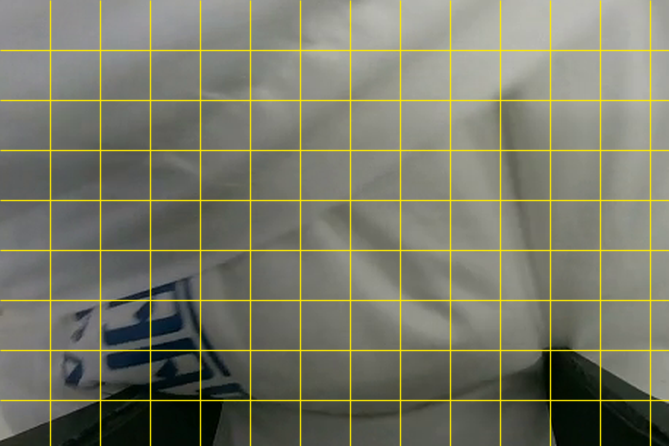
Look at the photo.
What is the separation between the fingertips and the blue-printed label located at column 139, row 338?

6.0 cm

